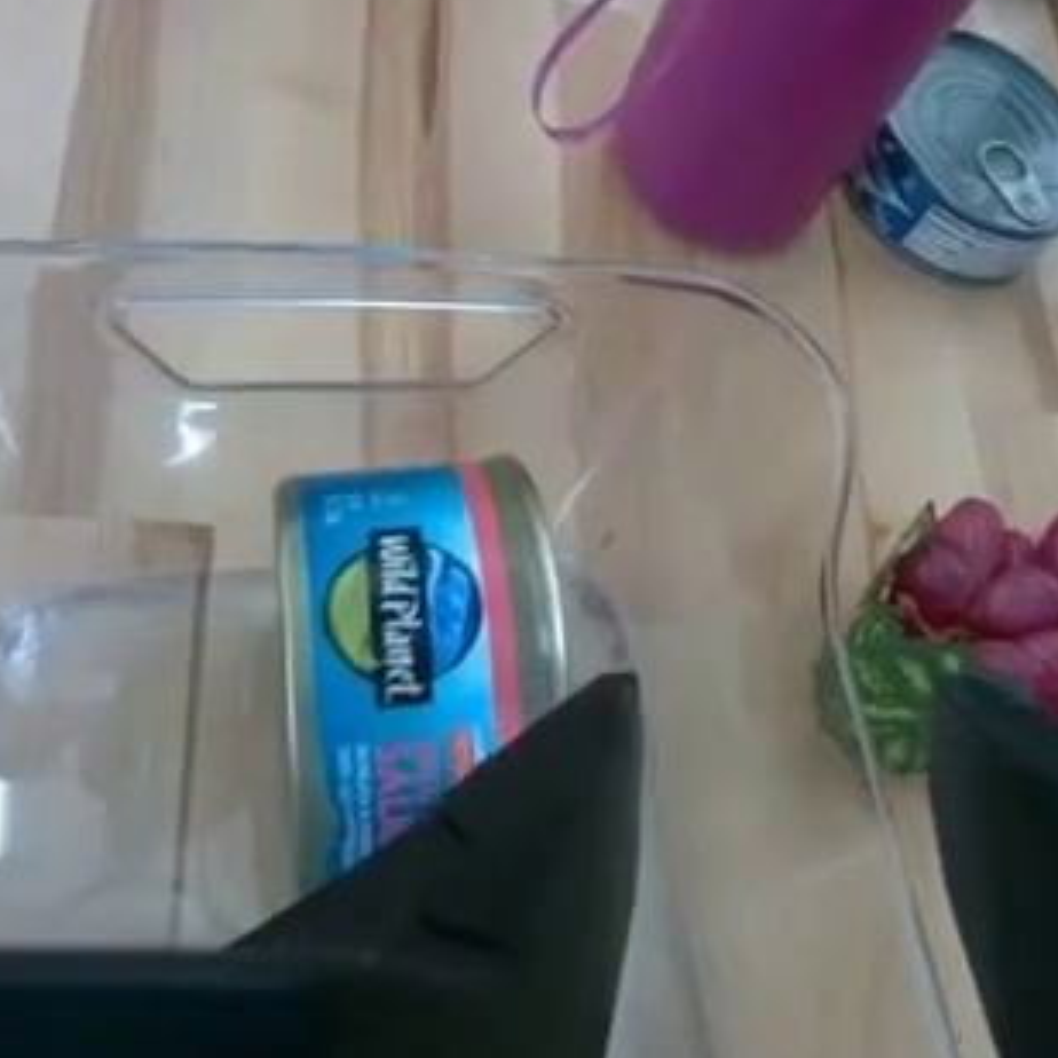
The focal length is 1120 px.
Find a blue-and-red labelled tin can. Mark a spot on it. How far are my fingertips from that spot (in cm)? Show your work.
Where the fingertips would meet: at (795, 713), depth ≈ 11.0 cm
Blue-and-red labelled tin can: at (420, 589), depth ≈ 18.1 cm
Ahead = object depth − fingertip depth = 18.1 − 11.0 = 7.1 cm
Right of the fingertips ≈ -5.4 cm
Down from the fingertips ≈ -0.8 cm
Distance = √(ahead² + right² + down²) = √(7.1² + (-5.4)² + (-0.8)²) = 9.0 cm
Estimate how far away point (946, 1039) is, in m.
0.27
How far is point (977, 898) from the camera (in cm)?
9.3
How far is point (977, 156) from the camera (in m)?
0.37
